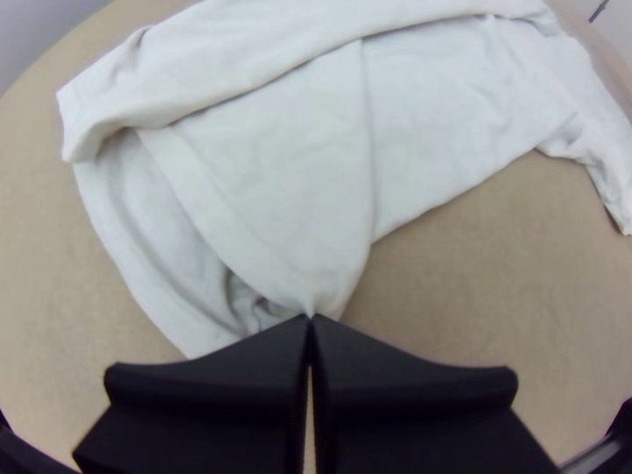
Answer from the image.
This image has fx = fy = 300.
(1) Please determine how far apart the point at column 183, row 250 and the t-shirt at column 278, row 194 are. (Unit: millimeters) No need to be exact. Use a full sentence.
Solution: The vector from the point at column 183, row 250 to the t-shirt at column 278, row 194 has a length of 57 mm.
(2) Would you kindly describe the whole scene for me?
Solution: A white, partly folded piece of fabric, possibly a garment, lies on a tan surface. Two black gripper fingers reach in from the bottom of the view, with their tips together at the fabric's lower edge.
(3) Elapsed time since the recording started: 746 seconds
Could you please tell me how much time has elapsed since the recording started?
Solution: 746 seconds
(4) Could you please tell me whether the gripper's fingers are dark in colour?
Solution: Yes, the gripper's fingers are black.
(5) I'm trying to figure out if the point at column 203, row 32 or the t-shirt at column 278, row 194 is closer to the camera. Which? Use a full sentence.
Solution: Looking at the point at column 203, row 32 and the t-shirt at column 278, row 194, the camera sits closer to the t-shirt at column 278, row 194.
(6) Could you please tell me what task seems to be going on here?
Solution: The gripper seems to be handling a piece of fabric, perhaps to fold or straighten it.
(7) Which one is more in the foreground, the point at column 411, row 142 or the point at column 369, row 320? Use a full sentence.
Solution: The nearer to the camera, of the point at column 411, row 142 and the point at column 369, row 320, is the point at column 369, row 320.
